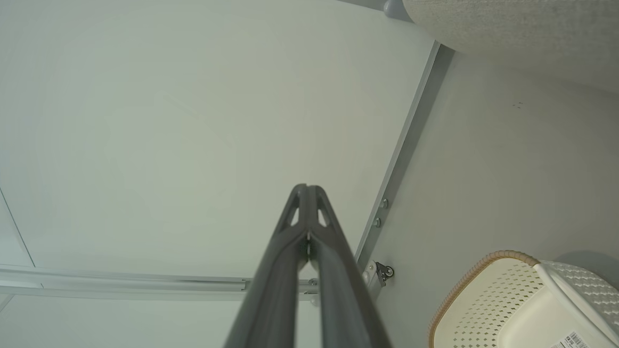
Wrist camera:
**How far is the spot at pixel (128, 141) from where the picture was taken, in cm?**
67.0 cm

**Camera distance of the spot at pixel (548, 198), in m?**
0.422 m

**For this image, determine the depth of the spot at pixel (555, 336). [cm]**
37.1 cm

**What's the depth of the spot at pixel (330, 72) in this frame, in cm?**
63.4 cm

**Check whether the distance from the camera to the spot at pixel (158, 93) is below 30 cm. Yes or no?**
No

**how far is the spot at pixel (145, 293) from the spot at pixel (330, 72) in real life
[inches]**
33.9 in

